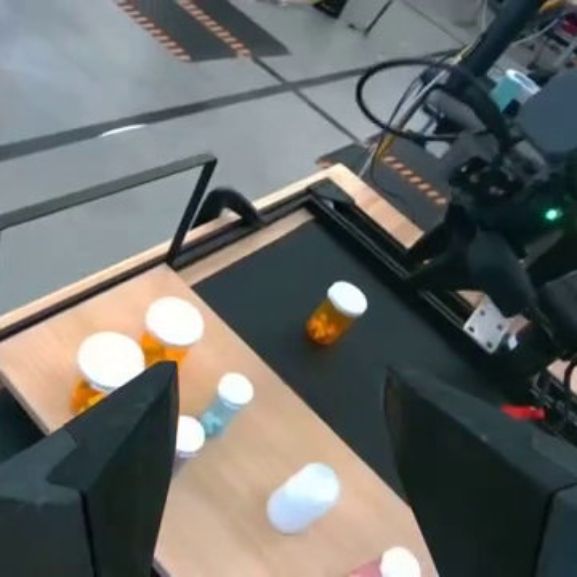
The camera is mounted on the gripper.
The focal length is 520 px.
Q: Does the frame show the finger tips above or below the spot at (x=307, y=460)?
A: above
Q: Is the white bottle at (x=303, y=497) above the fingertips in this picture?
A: no
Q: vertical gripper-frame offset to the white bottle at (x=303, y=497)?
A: 7.9 inches down
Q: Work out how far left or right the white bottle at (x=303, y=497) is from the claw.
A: 1.4 inches right
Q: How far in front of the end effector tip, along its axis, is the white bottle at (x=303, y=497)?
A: approx. 7.6 inches
